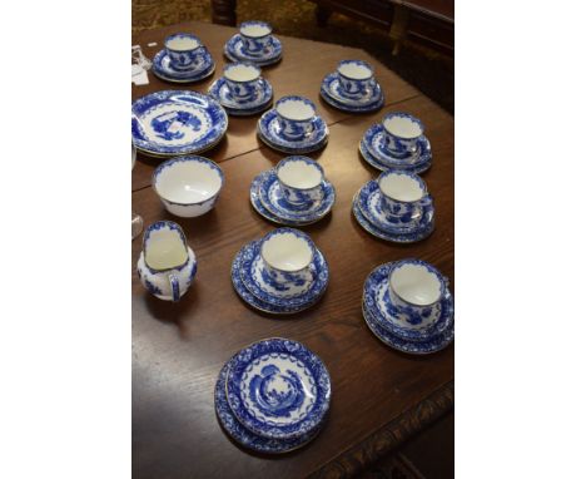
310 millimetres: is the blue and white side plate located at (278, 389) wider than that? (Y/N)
N
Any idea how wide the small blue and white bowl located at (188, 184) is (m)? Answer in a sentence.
The small blue and white bowl located at (188, 184) is roughly 0.115 metres across.
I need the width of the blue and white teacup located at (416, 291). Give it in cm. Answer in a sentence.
A gripper closing on the blue and white teacup located at (416, 291) needs an opening of about 8.9 centimetres.
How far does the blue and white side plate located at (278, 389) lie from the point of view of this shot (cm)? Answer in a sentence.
The estimated depth of the blue and white side plate located at (278, 389) from the camera is 109.6 centimetres.
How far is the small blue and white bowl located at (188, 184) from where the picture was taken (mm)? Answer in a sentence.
The small blue and white bowl located at (188, 184) sits 1362 millimetres from the camera.
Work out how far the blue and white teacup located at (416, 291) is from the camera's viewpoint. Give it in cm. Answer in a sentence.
The blue and white teacup located at (416, 291) appears at a camera distance of 123.3 centimetres.
